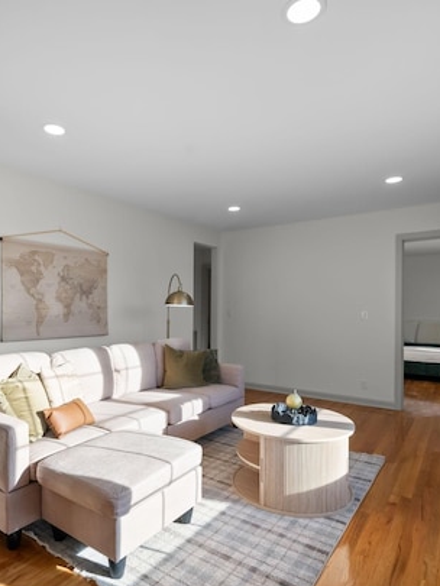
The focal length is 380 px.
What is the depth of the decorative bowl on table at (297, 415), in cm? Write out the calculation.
Opposite edges: (270, 412), (317, 416)
Real size ≈ 32.2 cm
Size in pixels = √((317 - 270)² + (416 - 412)²) = 47 px
Distance = focal length × real size / size in pixels = 380 × 32.2 / 47 = 260.3 cm
